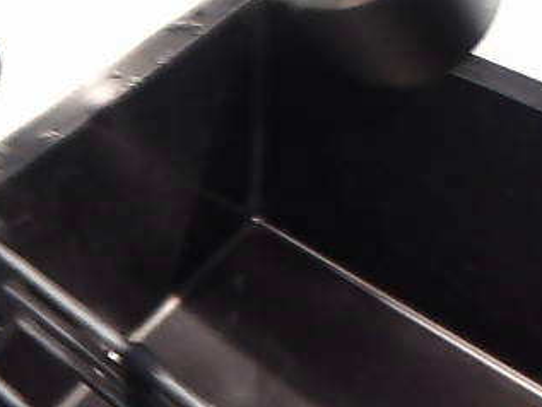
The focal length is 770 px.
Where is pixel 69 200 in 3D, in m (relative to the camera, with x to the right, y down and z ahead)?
(-0.112, -0.001, 0.423)

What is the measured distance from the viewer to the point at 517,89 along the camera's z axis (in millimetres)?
438

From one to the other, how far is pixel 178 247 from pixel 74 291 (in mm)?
98

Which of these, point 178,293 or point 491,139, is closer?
point 491,139

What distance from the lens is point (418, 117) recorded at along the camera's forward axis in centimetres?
47.5

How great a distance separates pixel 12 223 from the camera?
39.4 centimetres

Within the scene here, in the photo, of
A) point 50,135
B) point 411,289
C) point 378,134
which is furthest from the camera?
point 411,289

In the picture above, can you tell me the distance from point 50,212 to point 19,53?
4.13 inches

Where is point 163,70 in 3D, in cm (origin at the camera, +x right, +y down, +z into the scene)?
(-6.2, -7.6, 44.0)

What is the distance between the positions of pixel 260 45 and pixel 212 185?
0.346ft

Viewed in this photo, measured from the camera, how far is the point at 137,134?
0.447 m

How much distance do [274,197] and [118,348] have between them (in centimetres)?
29.0

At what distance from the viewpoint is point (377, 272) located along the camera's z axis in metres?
0.579

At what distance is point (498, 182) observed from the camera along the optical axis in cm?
46.8

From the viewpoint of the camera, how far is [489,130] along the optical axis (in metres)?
0.451

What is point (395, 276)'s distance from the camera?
0.569m

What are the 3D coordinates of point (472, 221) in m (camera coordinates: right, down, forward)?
(0.125, 0.011, 0.497)

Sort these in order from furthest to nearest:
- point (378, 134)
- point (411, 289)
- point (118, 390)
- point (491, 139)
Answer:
1. point (411, 289)
2. point (378, 134)
3. point (491, 139)
4. point (118, 390)

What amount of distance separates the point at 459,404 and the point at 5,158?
337mm

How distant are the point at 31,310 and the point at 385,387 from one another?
26.5 centimetres

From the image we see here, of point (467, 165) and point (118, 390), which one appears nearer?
point (118, 390)

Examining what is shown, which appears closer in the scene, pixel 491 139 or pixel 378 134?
pixel 491 139

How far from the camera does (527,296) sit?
506 millimetres
